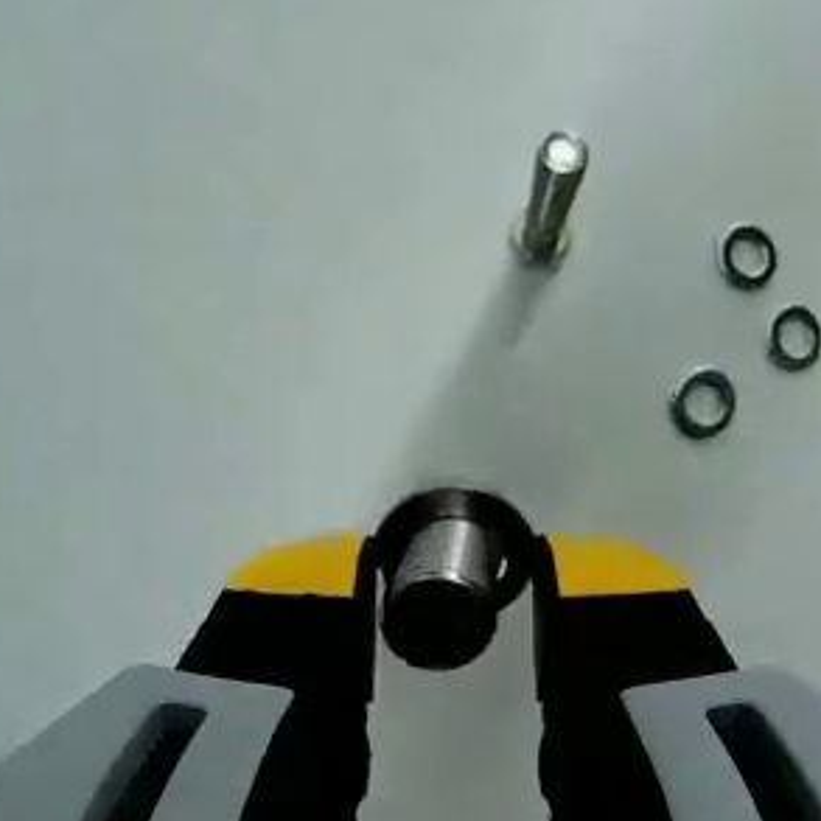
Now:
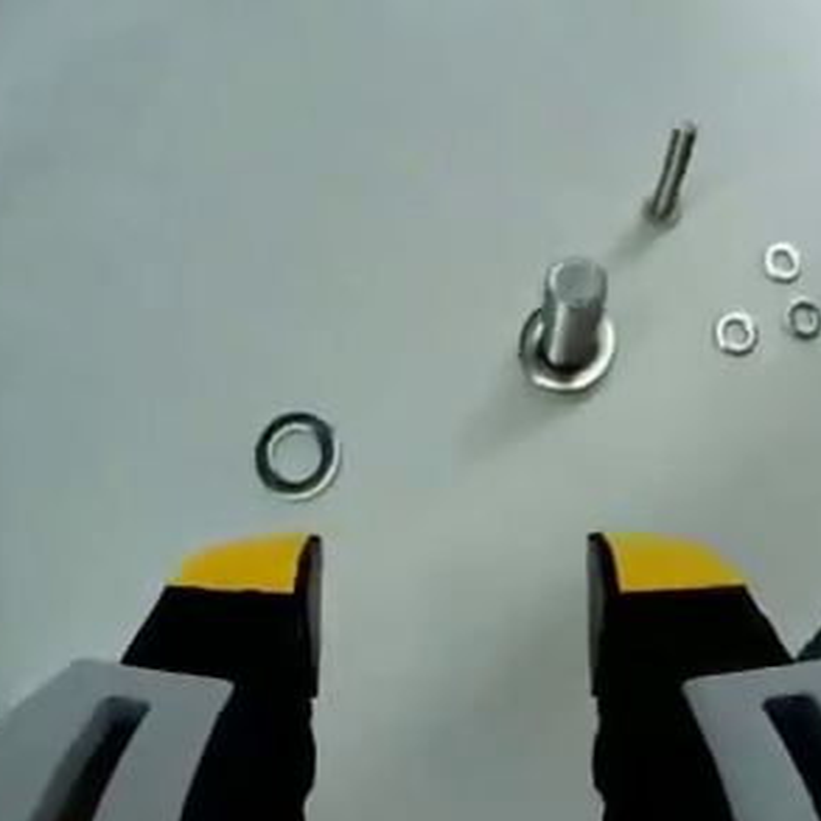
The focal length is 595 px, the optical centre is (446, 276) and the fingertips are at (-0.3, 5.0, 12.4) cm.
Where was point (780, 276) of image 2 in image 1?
[751, 274]
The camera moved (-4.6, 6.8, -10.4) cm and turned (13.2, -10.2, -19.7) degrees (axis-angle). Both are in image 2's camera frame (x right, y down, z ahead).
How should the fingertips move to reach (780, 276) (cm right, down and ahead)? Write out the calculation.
In image 1: (751, 274)
Lens distortion: significant, but it mostly cancels in the depth
With the camera's turn undone = (751, 274) rotated by (-13.2, 10.2, 19.7) degrees = (872, 563)
Disparity in y = 563 - 276 = 287 px
Pixels from centre = 563 - 276 = 287 px
Depth = (focal length * move down - pixels from centre * move ahead) / disparity = (595 * 6.8 - 287 * (-10.4)) / 287 = (4046 - (-2984.8)) / 287 = 7030.8 / 287 = 24.5 cm
Right of the camera ~ 15.5 cm
Down from the camera ~ 0.0 cm
Offset = (right, down, depth) - fingertips = (15.5, 0.0, 24.5) - (-0.3, 5.0, 12.4) = (15.8, -5.0, 12.1) cm
Would closing now pinch that exact spot? no
